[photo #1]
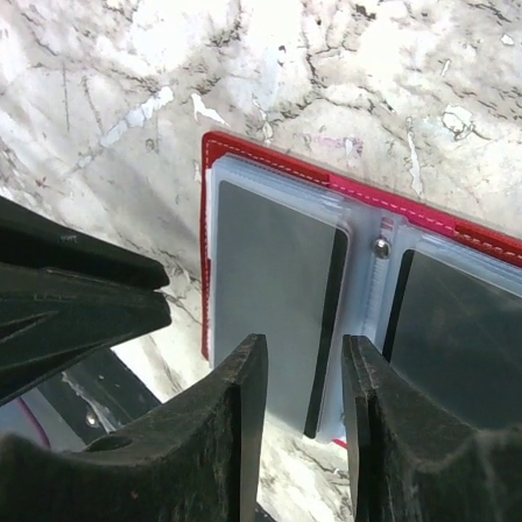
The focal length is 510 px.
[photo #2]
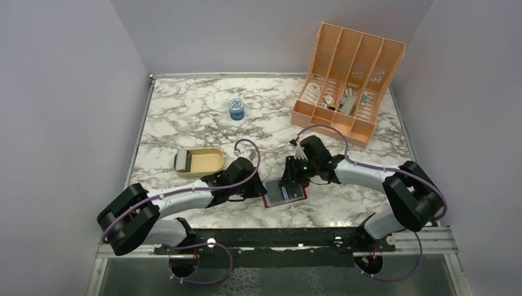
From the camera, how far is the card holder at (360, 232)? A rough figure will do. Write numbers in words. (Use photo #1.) fifteen centimetres
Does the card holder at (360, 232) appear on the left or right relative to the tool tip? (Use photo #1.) right
